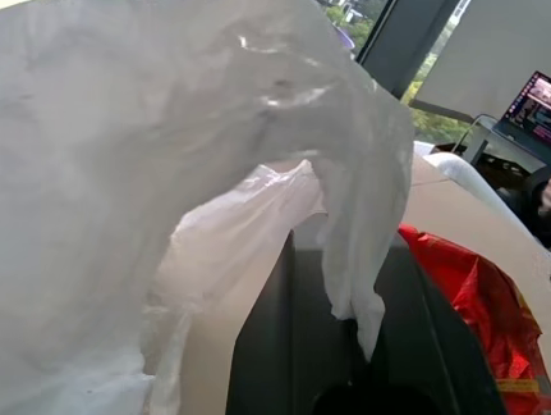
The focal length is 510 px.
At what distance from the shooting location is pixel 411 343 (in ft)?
0.202

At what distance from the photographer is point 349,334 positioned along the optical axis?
0.210ft

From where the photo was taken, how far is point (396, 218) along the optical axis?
0.235 ft

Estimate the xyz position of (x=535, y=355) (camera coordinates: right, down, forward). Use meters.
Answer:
(0.143, 0.082, 0.276)

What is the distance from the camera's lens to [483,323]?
11.01 inches

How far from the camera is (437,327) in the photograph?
63 millimetres

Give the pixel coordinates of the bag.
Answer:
(357,269)

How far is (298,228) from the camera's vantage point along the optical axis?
0.074 metres

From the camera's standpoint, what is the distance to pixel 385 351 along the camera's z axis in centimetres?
6.2

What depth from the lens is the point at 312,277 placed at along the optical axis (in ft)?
0.226

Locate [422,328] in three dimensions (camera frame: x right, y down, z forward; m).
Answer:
(0.018, 0.015, 0.063)
